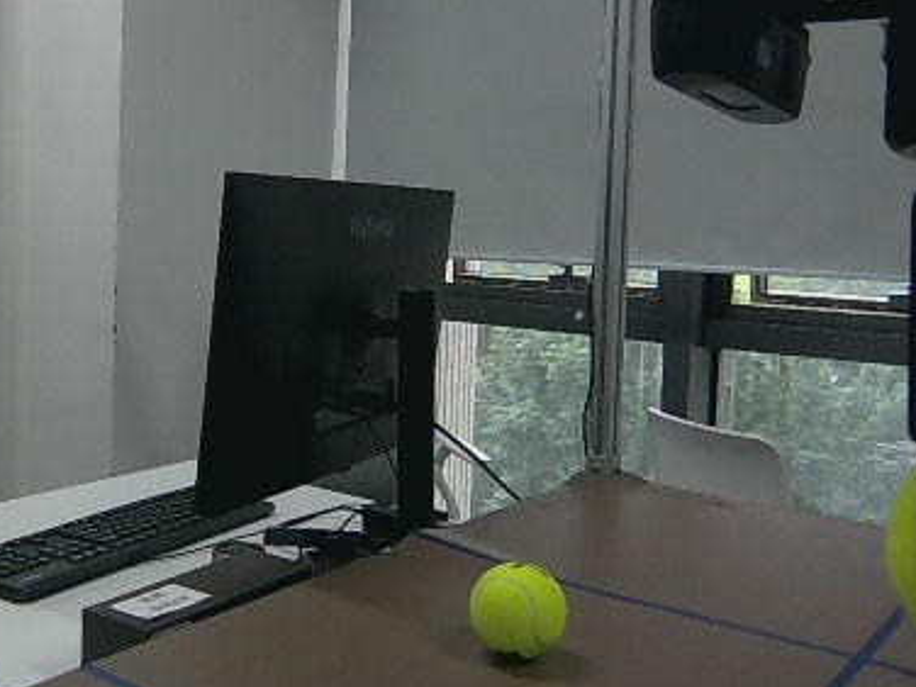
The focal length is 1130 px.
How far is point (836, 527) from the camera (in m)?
1.125
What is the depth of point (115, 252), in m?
2.310
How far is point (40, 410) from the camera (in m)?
2.435
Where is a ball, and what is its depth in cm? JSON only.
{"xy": [515, 600], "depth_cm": 80.1}
